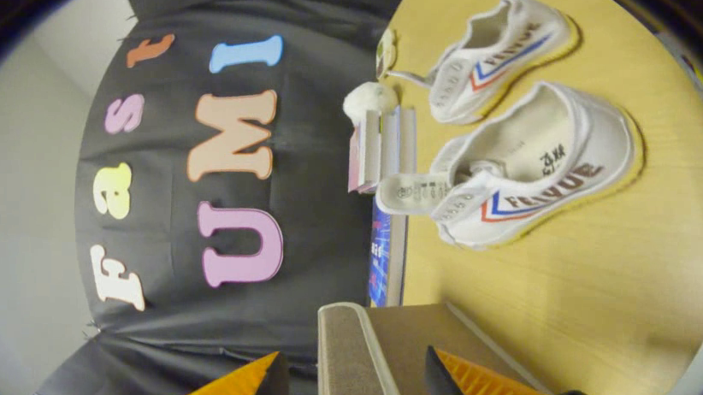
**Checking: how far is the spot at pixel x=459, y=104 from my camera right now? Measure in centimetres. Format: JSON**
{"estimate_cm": 26.7}

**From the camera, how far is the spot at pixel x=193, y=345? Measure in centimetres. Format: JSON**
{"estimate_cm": 81.9}

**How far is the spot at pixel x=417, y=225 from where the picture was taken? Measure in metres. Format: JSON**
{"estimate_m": 0.474}

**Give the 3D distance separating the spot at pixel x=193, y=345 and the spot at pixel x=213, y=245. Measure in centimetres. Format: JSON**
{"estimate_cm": 48.3}

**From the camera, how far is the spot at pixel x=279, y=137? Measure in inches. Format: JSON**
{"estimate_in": 35.8}

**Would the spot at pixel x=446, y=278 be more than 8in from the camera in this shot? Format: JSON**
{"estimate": true}

